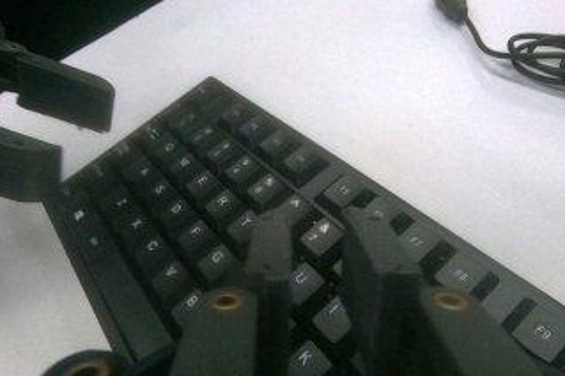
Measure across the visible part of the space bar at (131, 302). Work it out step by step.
Physical size ~ 1.5 cm
Edges: (112, 314), (144, 295)
Size in pixels = sqrt((144 - 112)**2 + (314 - 295)**2) = 37 px
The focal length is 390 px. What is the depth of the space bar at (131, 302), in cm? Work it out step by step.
Distance from the camera = focal length * physical size / size in pixels = 390 * 1.5 / 37 = 15.8 cm
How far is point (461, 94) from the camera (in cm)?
21.5
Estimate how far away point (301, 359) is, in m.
0.13
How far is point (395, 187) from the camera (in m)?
0.19
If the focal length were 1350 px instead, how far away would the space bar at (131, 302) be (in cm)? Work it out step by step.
Distance from the camera = focal length * physical size / size in pixels = 1350 * 1.5 / 37 = 54.7 cm
